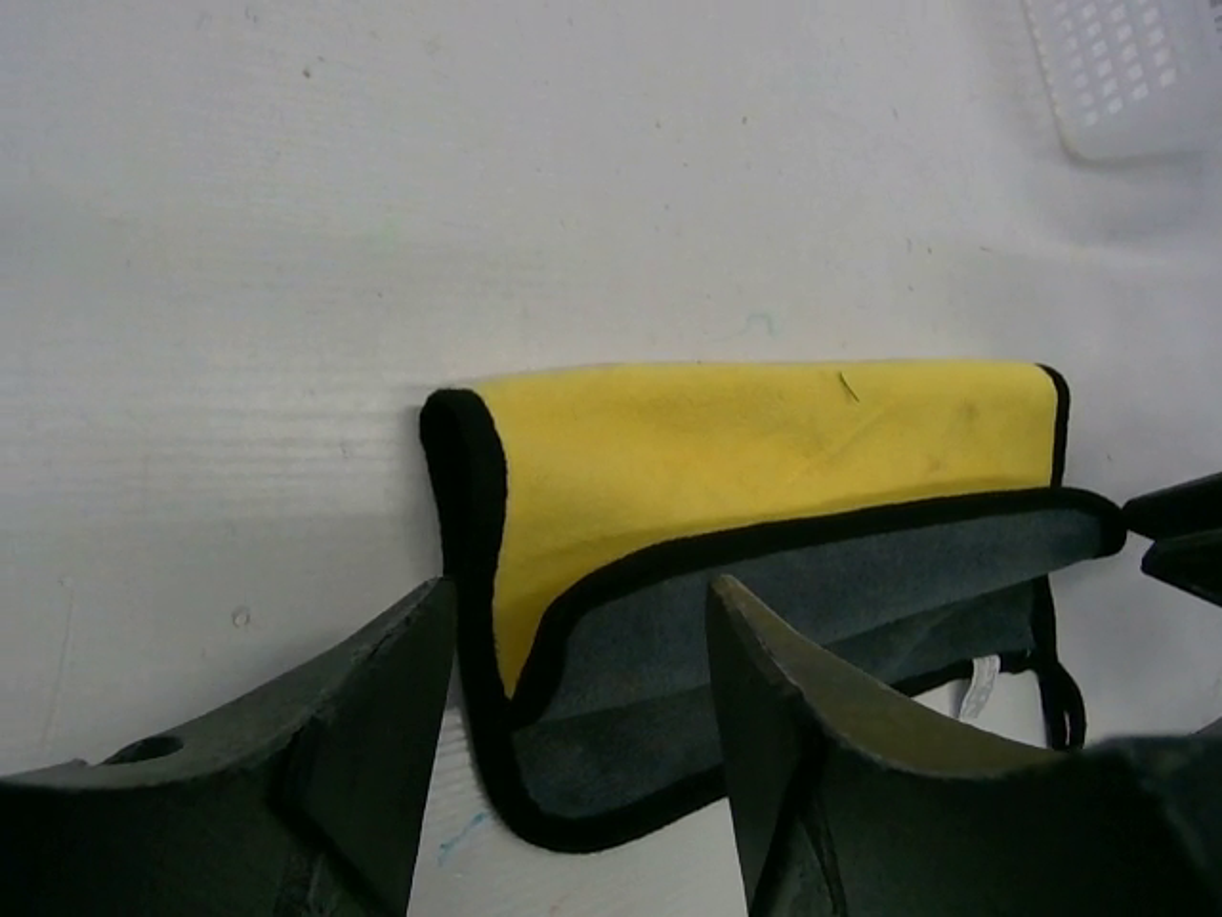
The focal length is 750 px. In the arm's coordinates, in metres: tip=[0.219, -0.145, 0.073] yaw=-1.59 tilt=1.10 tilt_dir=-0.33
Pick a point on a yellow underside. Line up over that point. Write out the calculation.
Yellow underside: at (631, 459)
Spot straight below the gripper: (486, 588)
Offset right in the picture ≈ 0.044 m
Offset up in the picture ≈ 0.038 m
Picture right, in the arm's axes = (cos(yaw), sin(yaw)) = (cos(-1.59), sin(-1.59)) = (-0.019, -1.000)
Picture up, in the arm's axes = (-sin(yaw), cos(yaw)) = (1.000, -0.019)
Move = offset right · picture right + offset up · picture up = 0.044 · (-0.019, -1.000) + 0.038 · (1.000, -0.019) = (0.037, -0.045) m
Target = tip + move = (0.219, -0.145) + (0.037, -0.045) = (0.256, -0.190) m
Distance to move = √(0.037² + (-0.045)²) = 0.058 m
Lined up before moving (within 0.02 m)? 0.058 ≥ 0.02, so no
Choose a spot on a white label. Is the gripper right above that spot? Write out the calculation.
White label: at (986, 667)
Spot straight below the gripper: (486, 588)
Offset right in the picture ≈ 0.230 m
Offset up in the picture ≈ -0.033 m
Picture right, in the arm's axes = (cos(yaw), sin(yaw)) = (cos(-1.59), sin(-1.59)) = (-0.019, -1.000)
Picture up, in the arm's axes = (-sin(yaw), cos(yaw)) = (1.000, -0.019)
Move = offset right · picture right + offset up · picture up = 0.230 · (-0.019, -1.000) + (-0.033) · (1.000, -0.019) = (-0.037, -0.229) m
Target = tip + move = (0.219, -0.145) + (-0.037, -0.229) = (0.182, -0.374) m
Distance to move = √((-0.037)² + (-0.229)²) = 0.232 m
Lined up (within 0.02 m)? 0.232 ≥ 0.02, so no
